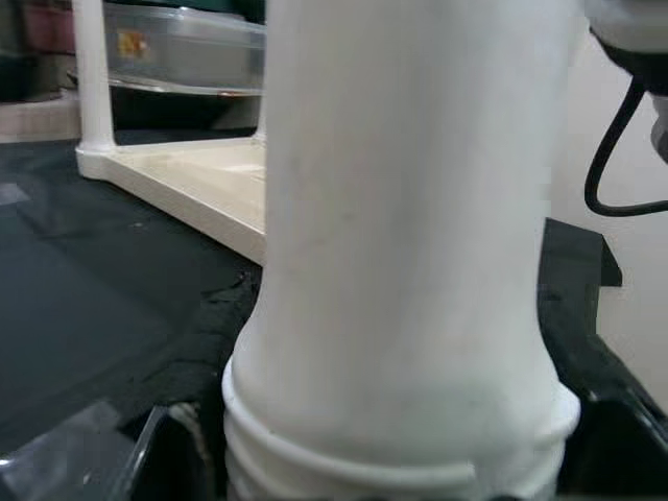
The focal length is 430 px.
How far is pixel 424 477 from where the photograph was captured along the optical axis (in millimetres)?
56

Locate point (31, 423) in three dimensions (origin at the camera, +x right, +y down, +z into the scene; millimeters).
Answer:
(-176, 96, 243)

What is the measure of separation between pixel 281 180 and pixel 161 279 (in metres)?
0.370

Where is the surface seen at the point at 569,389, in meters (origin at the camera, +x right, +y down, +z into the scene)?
(0.035, 0.020, 0.065)

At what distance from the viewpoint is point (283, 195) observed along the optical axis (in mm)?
60

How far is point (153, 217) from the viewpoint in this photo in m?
0.511

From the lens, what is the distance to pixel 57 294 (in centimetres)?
34.7

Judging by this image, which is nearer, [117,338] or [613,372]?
[613,372]

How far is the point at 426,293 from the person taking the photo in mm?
57

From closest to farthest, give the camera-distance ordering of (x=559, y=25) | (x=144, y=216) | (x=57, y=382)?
1. (x=559, y=25)
2. (x=57, y=382)
3. (x=144, y=216)

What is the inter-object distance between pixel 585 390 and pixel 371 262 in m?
0.037

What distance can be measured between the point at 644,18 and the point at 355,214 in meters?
0.102

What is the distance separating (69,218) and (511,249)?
1.708ft

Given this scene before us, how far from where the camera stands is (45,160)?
61.3 centimetres

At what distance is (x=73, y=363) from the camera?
0.286 m

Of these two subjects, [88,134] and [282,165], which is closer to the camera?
[282,165]

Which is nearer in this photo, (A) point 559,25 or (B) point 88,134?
(A) point 559,25

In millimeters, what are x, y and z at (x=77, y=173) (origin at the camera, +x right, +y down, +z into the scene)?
(-368, -115, 592)

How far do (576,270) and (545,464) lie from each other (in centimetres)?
58.3

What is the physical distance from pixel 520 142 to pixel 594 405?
3.9 centimetres

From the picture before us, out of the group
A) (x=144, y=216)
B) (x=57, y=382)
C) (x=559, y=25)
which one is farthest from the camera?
(x=144, y=216)

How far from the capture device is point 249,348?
0.064 m

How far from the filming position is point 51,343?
298mm
